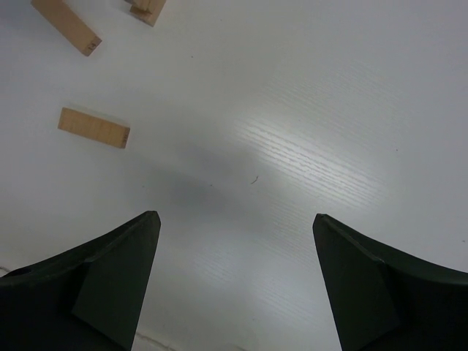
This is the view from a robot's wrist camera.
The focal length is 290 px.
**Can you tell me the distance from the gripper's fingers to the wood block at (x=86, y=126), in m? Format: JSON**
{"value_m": 0.250}

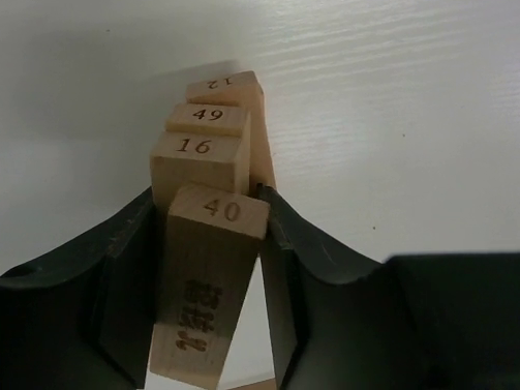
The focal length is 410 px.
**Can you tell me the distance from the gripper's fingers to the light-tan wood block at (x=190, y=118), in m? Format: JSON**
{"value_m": 0.038}

